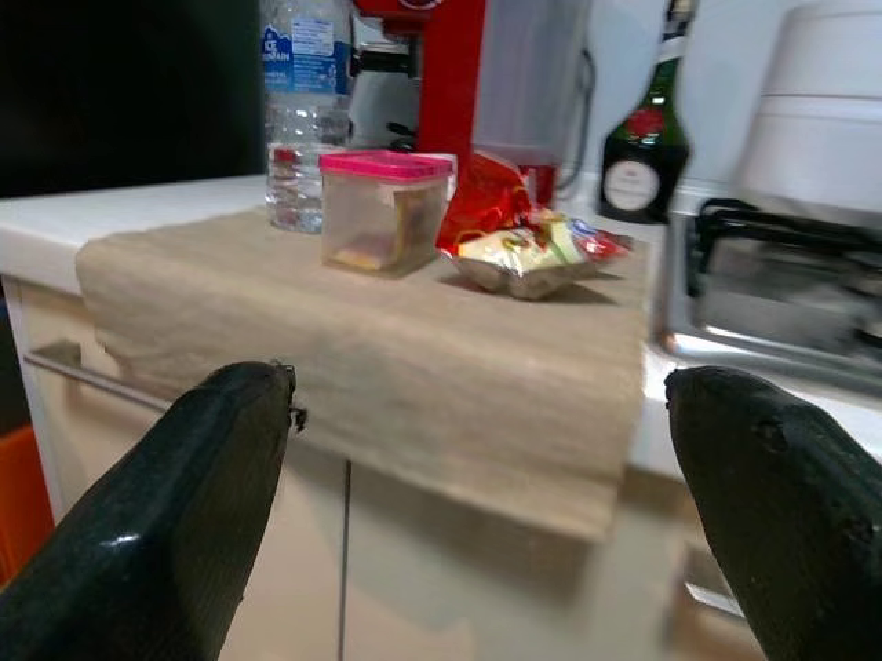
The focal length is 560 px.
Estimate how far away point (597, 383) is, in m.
0.228
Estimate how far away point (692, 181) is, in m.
0.669
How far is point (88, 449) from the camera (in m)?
0.423
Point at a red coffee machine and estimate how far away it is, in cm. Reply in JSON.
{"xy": [498, 72], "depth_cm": 53.1}
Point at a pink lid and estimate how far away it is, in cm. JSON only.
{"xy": [390, 165], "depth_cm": 30.1}
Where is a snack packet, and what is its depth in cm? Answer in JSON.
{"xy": [518, 248], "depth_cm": 30.3}
